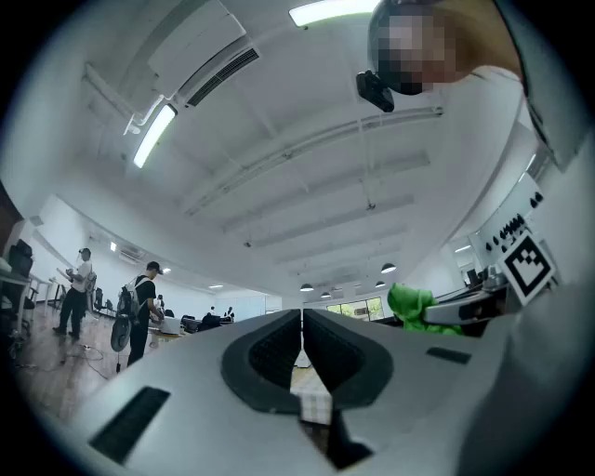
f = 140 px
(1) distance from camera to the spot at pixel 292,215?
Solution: 3.61 meters.
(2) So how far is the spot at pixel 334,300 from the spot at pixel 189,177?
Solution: 6.50 meters.
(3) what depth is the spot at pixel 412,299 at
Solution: 0.16 meters.
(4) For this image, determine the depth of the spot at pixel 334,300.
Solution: 5.73 meters.
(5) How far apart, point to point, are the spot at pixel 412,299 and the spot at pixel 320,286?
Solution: 6.44 meters.
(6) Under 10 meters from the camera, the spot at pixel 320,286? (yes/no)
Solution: Yes.
